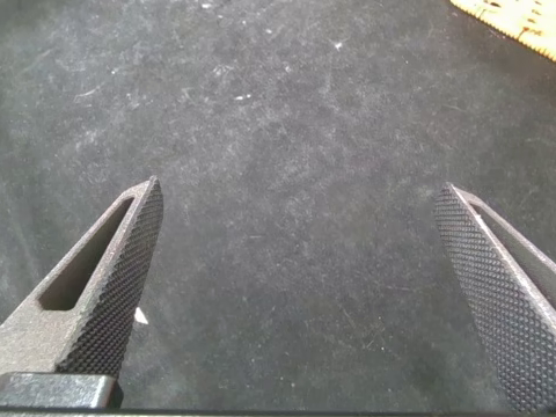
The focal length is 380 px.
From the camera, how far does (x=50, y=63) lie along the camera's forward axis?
30.5cm

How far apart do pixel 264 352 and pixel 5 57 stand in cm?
33.2

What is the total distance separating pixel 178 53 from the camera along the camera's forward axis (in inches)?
11.09

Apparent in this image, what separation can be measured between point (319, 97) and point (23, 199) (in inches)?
8.39

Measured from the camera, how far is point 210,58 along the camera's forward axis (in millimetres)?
274

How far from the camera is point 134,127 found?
0.262 meters

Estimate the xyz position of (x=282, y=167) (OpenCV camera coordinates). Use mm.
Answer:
(2, -25, 228)

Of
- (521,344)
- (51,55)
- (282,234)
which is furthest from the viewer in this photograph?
(51,55)

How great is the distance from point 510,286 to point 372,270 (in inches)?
4.10

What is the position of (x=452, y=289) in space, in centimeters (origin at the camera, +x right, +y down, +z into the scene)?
(8.5, 3.9, 18.4)

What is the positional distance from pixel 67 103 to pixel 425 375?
29.9 centimetres

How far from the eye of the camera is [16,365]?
0.069 meters

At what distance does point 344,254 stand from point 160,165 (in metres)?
0.132

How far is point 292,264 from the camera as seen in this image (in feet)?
0.670

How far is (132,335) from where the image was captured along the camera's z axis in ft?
0.672

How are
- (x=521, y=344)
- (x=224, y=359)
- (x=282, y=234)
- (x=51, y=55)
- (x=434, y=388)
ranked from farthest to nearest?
1. (x=51, y=55)
2. (x=282, y=234)
3. (x=224, y=359)
4. (x=434, y=388)
5. (x=521, y=344)

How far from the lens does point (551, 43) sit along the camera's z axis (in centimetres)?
21.6

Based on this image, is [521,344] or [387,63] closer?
[521,344]

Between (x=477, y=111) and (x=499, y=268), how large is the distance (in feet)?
0.503

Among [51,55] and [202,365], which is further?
[51,55]

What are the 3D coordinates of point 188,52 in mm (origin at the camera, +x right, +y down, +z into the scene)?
(-67, -117, 281)

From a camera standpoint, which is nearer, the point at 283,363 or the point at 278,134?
the point at 283,363

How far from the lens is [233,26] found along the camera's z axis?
283 mm
